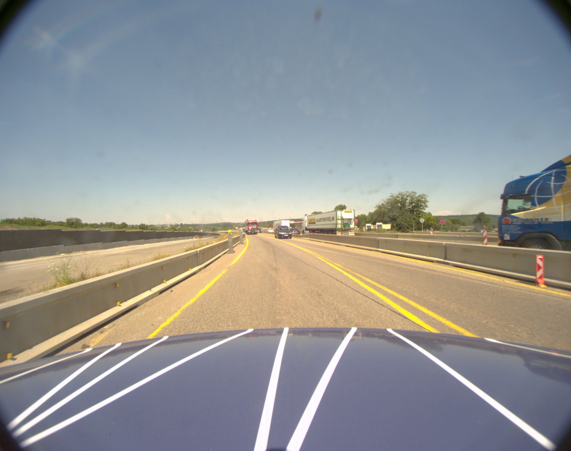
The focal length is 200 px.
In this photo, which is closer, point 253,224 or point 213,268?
point 213,268

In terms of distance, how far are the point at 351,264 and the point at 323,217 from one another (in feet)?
67.4

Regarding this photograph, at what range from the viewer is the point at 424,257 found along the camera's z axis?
806 centimetres

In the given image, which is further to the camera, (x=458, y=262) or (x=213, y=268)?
(x=213, y=268)

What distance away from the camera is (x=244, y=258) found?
36.1 ft

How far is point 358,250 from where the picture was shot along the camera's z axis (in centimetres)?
1261

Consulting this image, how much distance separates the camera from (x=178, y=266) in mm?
6111

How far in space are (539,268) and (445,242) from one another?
1280cm

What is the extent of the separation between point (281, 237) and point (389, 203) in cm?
5474

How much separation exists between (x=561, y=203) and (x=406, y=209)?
224 feet

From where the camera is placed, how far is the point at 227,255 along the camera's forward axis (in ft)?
40.5

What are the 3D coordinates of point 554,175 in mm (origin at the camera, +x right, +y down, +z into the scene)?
(10084, -1953, 7555)

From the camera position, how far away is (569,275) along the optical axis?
4.15 m

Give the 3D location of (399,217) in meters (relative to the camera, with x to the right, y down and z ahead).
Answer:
(37.95, -3.47, 67.26)

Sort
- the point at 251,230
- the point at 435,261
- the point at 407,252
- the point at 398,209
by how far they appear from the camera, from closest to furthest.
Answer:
the point at 435,261 → the point at 407,252 → the point at 251,230 → the point at 398,209

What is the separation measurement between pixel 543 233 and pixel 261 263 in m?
11.3

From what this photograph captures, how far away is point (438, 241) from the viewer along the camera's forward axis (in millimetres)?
16013

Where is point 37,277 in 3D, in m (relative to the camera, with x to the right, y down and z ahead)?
(-18.24, 3.61, 14.69)

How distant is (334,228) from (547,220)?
17.8 metres

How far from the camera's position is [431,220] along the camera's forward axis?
6822 centimetres

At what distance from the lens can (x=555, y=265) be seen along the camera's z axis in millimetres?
4362

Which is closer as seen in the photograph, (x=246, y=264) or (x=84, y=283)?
(x=84, y=283)

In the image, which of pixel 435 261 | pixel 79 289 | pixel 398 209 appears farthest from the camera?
pixel 398 209
